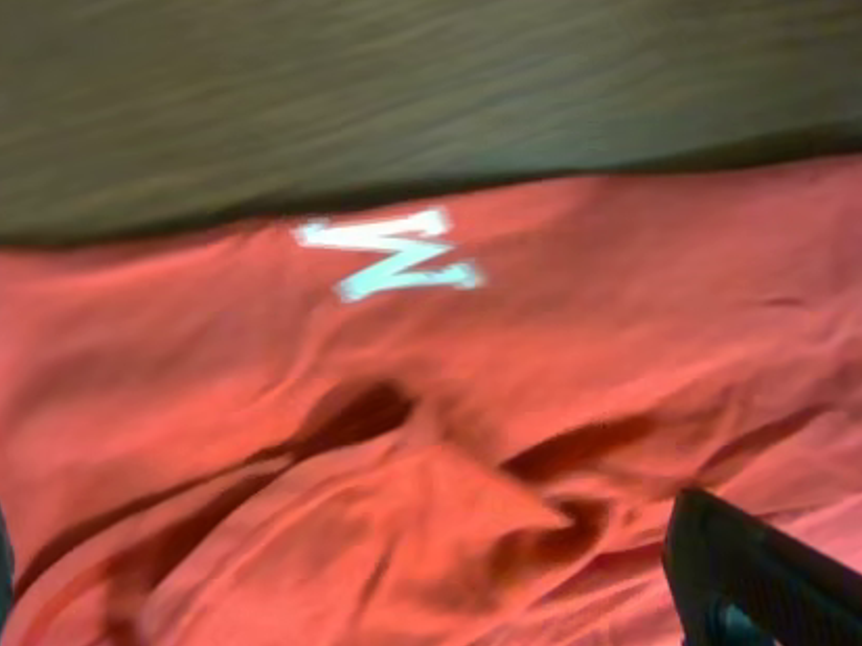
Question: Is the gripper's aim off the fabric located at <337, 431> by no more than 30 mm? True or false?
Answer: False.

